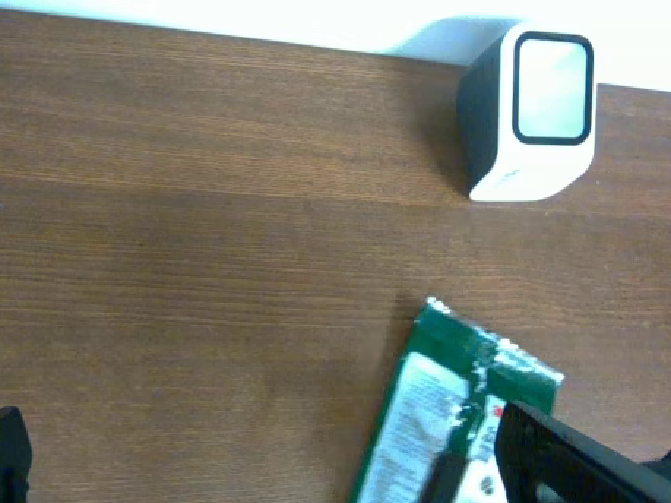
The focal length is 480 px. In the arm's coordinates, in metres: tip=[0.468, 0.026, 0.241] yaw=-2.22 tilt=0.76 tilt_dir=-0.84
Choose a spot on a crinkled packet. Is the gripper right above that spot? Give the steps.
Crinkled packet: at (429, 483)
Where the gripper would land: (198, 411)
Error right in the picture: about 0.173 m
Error up in the picture: about -0.049 m
Picture right, in the arm's axes = (cos(yaw), sin(yaw)) = (cos(-2.22), sin(-2.22)) = (-0.605, -0.797)
Picture up, in the arm's axes = (-sin(yaw), cos(yaw)) = (0.797, -0.605)
Move = error right * picture right + error up * picture up = 0.173 * (-0.605, -0.797) + (-0.049) * (0.797, -0.605) = (-0.144, -0.108) m
Target = tip + move = (0.468, 0.026) + (-0.144, -0.108) = (0.324, -0.082) m
Distance to move = sqrt((-0.144)^2 + (-0.108)^2) = 0.180 m
Lined up (within 0.02 m)? 0.180 >= 0.02, so no
